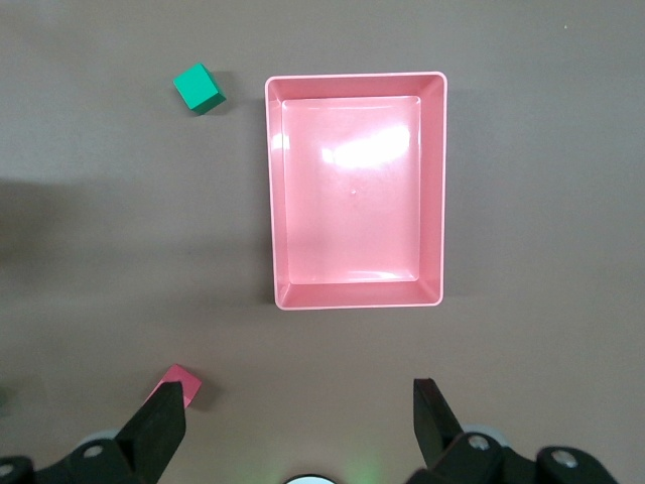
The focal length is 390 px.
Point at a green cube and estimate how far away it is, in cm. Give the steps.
Location: (196, 85)
Endpoints: (184, 98), (215, 79)
Size in the image = √((215 − 184)² + (98 − 79)²) = 36 px
True size ≈ 5.3 cm
Distance from the camera = focal length × true size / size in the image = 390 × 5.3 / 36 = 57.4 cm
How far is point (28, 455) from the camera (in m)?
0.720
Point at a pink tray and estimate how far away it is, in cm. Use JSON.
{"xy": [357, 141], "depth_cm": 61.7}
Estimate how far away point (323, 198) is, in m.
0.634
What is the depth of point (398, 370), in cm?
68.6
